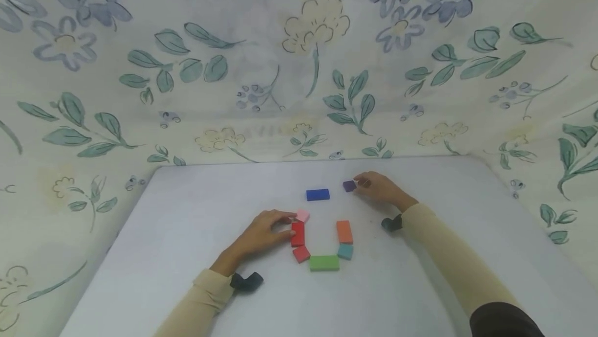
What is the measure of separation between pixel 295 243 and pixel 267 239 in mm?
75

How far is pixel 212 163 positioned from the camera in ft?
2.387

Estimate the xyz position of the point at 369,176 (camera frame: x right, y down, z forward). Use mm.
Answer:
(180, 22, 598)

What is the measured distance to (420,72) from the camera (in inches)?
20.61

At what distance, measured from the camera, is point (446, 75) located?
0.521 metres

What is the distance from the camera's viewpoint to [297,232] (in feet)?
1.800

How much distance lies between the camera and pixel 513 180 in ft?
1.966

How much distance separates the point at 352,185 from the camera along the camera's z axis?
2.123ft

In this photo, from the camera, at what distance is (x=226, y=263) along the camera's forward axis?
451mm

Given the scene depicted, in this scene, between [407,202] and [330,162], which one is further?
[330,162]

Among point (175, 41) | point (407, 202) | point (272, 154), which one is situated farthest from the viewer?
point (272, 154)

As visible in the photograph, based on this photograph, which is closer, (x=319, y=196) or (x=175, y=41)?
(x=175, y=41)

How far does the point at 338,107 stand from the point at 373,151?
0.206m

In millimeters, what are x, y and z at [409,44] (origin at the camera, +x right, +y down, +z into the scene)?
(230, -286, 484)

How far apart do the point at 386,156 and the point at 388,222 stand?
10.34 inches

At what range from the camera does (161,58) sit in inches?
19.19

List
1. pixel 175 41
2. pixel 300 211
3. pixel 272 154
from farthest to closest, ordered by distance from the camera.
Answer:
pixel 272 154 → pixel 300 211 → pixel 175 41

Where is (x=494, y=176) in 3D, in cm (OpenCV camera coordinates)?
(55.5, 2.4, 64.4)

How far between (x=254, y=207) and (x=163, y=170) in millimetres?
315

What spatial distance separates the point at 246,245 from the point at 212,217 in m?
0.179

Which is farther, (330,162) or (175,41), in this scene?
(330,162)

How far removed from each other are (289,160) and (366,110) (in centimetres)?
27.9

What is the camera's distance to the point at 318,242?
529 mm
